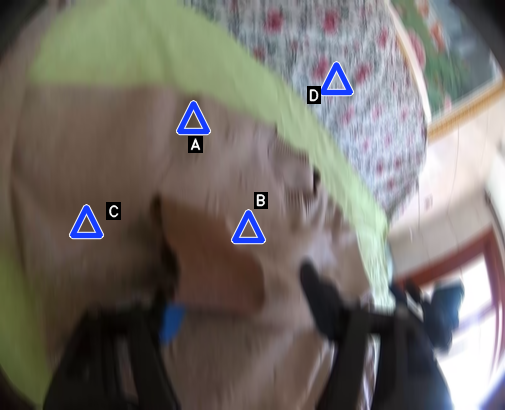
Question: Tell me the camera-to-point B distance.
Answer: Around 17.0 cm.

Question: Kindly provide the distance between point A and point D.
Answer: Around 35.4 cm.

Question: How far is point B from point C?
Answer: Around 12.8 cm.

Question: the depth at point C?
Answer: Around 7.8 cm.

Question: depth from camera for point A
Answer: Around 15.3 cm.

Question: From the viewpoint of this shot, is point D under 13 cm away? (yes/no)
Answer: No.

